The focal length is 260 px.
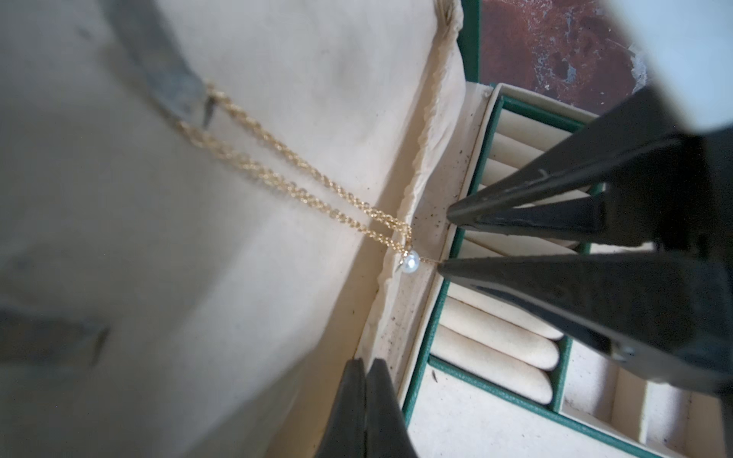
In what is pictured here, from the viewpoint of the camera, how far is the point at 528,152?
0.15 m

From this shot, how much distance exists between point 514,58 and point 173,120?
279mm

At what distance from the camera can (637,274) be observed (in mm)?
63

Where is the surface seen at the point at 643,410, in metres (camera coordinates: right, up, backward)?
(0.133, -0.082, -0.123)

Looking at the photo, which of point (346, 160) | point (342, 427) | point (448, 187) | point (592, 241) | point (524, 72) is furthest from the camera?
point (524, 72)

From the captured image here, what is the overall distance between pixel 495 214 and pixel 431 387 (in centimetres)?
9.1

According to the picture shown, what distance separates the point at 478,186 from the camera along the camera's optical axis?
0.15 meters

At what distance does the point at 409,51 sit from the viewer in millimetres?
104

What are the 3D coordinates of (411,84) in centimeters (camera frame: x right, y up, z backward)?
(2.1, 5.9, -11.4)

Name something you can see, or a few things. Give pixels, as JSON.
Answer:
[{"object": "jewelry chain", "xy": [305, 197]}, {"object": "ring rolls", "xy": [496, 344]}]

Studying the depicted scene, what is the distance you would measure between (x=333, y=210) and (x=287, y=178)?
25mm

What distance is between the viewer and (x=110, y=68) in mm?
38

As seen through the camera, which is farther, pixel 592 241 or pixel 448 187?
pixel 448 187

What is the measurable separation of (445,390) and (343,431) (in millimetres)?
95

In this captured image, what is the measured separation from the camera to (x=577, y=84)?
0.737ft

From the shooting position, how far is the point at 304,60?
0.06m

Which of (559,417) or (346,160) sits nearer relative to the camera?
(346,160)

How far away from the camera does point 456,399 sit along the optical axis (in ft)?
0.45
